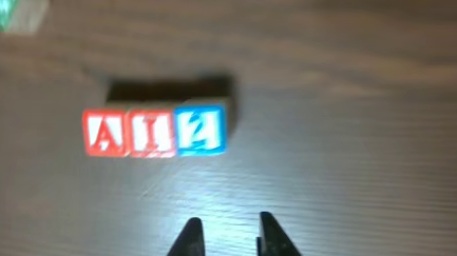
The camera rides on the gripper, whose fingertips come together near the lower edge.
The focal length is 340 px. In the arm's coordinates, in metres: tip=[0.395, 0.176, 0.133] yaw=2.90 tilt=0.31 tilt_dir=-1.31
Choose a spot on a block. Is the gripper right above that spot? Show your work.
Block: at (7, 0)
Spot straight below the gripper: (254, 137)
Gap right in the image ≈ -0.150 m
Gap up in the image ≈ 0.088 m
Image right, in the arm's axes = (cos(yaw), sin(yaw)) = (cos(2.90), sin(2.90)) = (-0.971, 0.239)
Image up, in the arm's axes = (-sin(yaw), cos(yaw)) = (-0.239, -0.971)
Move = gap right × image right + gap up × image up = -0.150 × (-0.971, 0.239) + 0.088 × (-0.239, -0.971) = (0.125, -0.121) m
New position = tip + move = (0.395, 0.176) + (0.125, -0.121) = (0.520, 0.055) m
Length of the move = √(0.125² + (-0.121)²) = 0.174 m
Lined up (within 0.02 m)? 0.174 ≥ 0.02, so no
